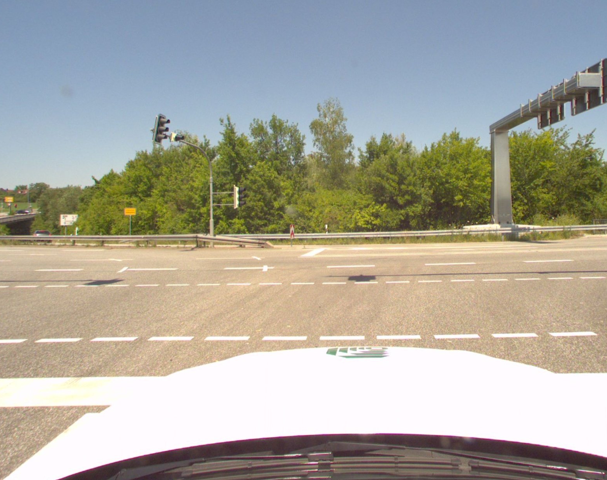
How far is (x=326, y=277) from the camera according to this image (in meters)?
9.35

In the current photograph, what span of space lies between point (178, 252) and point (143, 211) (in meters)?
19.7

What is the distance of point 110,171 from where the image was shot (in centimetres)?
6648

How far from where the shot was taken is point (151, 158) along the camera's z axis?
44.0 metres

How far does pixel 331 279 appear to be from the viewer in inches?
349

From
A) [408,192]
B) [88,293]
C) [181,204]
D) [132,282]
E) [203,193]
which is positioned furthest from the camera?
[181,204]

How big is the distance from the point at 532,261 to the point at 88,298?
11226 millimetres

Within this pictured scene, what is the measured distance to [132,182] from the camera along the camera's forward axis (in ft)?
141

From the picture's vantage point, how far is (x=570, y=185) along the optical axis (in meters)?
28.4

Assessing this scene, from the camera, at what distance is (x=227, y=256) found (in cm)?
1670

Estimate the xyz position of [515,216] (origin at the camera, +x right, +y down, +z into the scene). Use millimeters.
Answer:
(17284, -1780, 28693)

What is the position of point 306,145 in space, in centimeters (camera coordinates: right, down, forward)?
(46, -914, 3650)

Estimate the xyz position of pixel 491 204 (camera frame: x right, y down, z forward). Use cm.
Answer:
(1346, -246, 2523)

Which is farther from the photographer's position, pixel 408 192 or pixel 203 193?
pixel 203 193

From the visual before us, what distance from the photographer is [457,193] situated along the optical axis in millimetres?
25244

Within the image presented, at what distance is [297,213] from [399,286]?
71.9 ft

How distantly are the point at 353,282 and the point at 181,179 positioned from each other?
31.5 m

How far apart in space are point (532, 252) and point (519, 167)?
19452 millimetres

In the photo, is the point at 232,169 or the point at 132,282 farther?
the point at 232,169

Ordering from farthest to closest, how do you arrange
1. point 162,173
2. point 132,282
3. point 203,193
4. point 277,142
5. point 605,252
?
point 162,173
point 277,142
point 203,193
point 605,252
point 132,282

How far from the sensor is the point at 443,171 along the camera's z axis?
81.7ft

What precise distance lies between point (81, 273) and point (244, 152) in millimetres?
21354

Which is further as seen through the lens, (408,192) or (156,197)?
(156,197)
